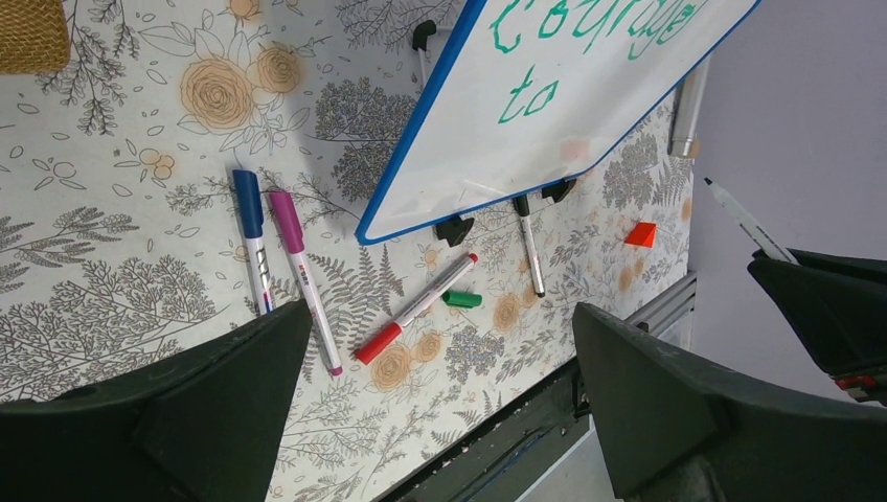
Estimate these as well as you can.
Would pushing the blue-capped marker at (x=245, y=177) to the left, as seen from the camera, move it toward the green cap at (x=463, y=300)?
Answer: No
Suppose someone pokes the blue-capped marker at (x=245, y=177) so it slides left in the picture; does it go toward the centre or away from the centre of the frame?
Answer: Away from the centre
